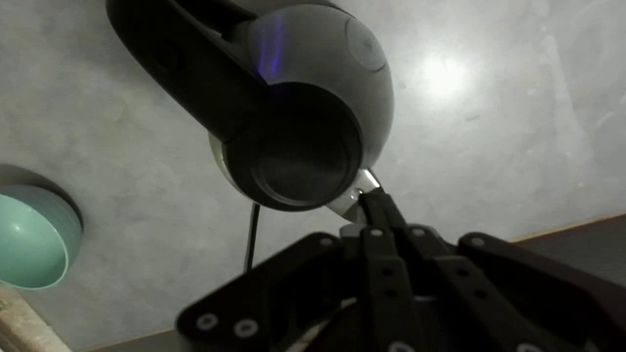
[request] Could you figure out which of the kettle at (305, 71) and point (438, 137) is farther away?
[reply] Point (438, 137).
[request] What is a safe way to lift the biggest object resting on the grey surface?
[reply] Grip it by its black handle and keep it upright in case there is hot liquid inside.
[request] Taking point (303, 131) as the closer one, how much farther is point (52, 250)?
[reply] 0.335 metres.
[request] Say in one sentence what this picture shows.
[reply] The picture shows a black gripper close to a grey and black kettle on a grey surface, with part of a teal bowl-like container at the left.
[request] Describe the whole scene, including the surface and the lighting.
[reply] A kettle with a black handle and lid stands on a mottled grey surface, with a teal bowl-like container partly in view at the left edge. A black gripper reaches in from the bottom. The lighting is dim, with a bright reflection on the surface at the upper right and a blue-purple glint on the kettle.
